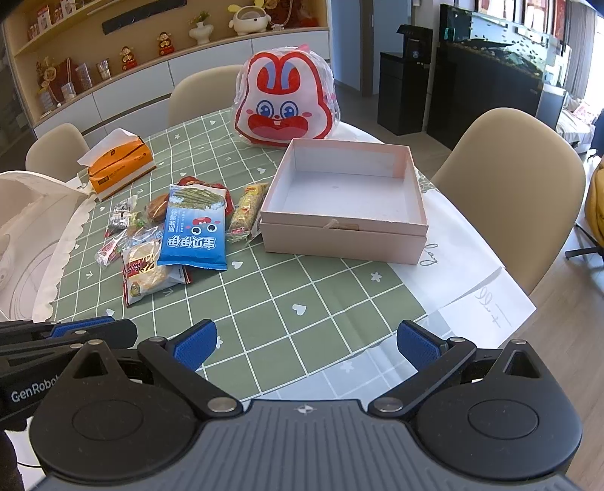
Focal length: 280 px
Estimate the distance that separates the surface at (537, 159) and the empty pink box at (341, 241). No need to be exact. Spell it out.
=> fifty-five centimetres
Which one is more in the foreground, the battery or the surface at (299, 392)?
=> no battery in view
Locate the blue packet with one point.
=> (194, 228)
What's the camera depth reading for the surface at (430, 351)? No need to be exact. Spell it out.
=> ten centimetres
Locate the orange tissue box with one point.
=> (119, 162)
